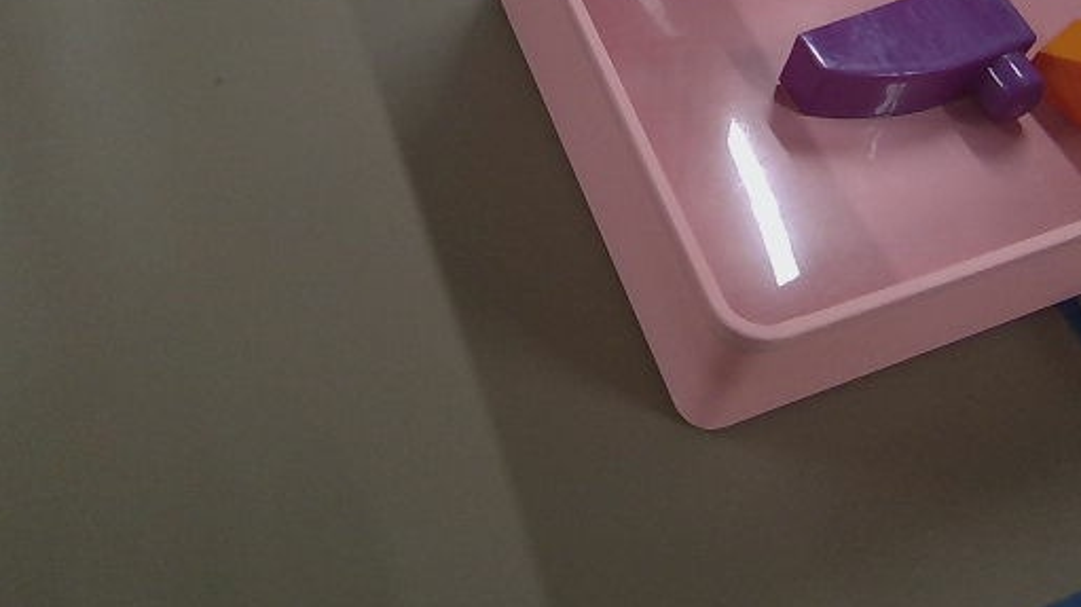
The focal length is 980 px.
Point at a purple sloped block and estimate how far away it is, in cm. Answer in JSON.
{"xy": [917, 53], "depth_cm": 38.7}
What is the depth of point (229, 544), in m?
0.295
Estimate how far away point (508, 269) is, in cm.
35.5
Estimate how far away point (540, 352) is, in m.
0.339
